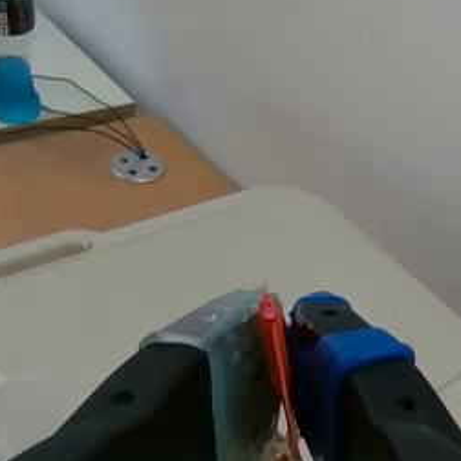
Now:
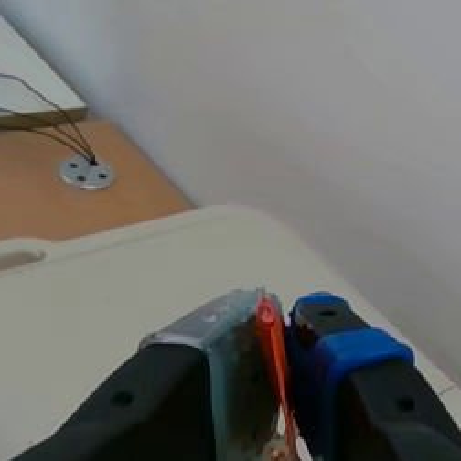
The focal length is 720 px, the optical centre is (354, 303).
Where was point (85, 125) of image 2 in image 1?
[133, 120]
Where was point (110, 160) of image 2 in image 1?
[159, 152]
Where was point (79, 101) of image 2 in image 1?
[127, 98]
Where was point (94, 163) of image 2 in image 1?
[144, 157]
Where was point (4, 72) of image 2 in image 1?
[55, 75]
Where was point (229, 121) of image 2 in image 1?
[268, 105]
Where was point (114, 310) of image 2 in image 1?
[158, 293]
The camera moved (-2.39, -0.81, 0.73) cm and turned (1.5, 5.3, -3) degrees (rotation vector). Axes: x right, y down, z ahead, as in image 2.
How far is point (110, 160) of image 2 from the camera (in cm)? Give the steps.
In image 1: (159, 152)
Lens distortion: small
Without the rotation = (159, 152) rotated by (-1.5, -5.3, 3) degrees = (95, 155)
Disparity in x = 95 - 110 = -15 px
Pixels from centre = 95 - 354 = -259 px
Depth = (focal length · move right - pixels from centre · move ahead) / disparity = (720 · (-2.39) - (-259) · 0.73) / (-15) = (-1720.8 - (-189.07)) / (-15) = -1531.73 / (-15) = 102.1 cm
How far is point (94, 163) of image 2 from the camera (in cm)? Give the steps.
In image 1: (144, 157)
Lens distortion: small
Without the rotation = (144, 157) rotated by (-1.5, -5.3, 3) degrees = (79, 159)
Disparity in x = 79 - 94 = -15 px
Pixels from centre = 79 - 354 = -275 px
Depth = (focal length · move right - pixels from centre · move ahead) / disparity = (720 · (-2.39) - (-275) · 0.73) / (-15) = (-1720.8 - (-200.75)) / (-15) = -1520.05 / (-15) = 101.3 cm
